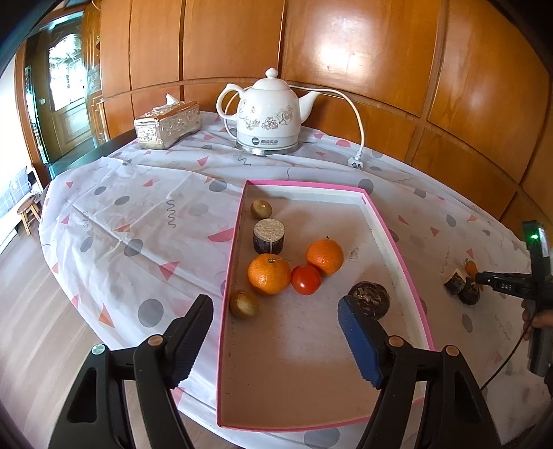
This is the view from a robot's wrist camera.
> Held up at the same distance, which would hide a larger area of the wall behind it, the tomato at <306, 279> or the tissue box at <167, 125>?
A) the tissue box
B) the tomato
A
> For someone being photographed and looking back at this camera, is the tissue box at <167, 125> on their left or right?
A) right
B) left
A
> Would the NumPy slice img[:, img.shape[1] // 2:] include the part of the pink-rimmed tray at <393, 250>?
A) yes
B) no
A
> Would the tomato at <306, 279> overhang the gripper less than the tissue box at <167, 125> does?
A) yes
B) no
A
